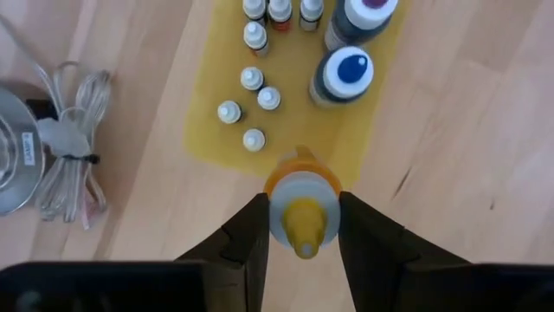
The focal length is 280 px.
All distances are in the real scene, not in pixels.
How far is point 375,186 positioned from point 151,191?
0.707 ft

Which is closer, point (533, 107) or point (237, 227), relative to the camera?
point (237, 227)

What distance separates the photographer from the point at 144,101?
0.860 ft

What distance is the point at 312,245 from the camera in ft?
0.274

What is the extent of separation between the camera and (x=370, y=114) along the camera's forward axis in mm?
256

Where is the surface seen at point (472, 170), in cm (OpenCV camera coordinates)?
(18.0, 1.1, 25.9)

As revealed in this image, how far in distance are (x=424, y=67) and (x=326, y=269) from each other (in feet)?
0.692

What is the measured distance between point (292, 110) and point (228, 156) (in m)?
0.073

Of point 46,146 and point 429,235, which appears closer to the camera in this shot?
point 46,146

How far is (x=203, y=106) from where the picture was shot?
0.855ft

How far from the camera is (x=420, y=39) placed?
246mm

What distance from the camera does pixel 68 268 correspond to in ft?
0.117

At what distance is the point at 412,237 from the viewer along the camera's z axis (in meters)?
0.068

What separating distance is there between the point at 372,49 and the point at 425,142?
0.319 ft

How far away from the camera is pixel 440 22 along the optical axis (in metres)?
0.243

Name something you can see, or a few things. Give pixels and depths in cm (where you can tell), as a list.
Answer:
- yellow tray (212, 113): 26.1 cm
- coiled lamp cord (71, 138)
- yellow-capped food coloring bottle (301, 208): 9.3 cm

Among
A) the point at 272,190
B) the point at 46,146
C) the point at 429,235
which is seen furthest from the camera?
the point at 429,235

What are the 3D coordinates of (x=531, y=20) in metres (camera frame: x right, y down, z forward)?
(0.218, -0.120, 0.241)
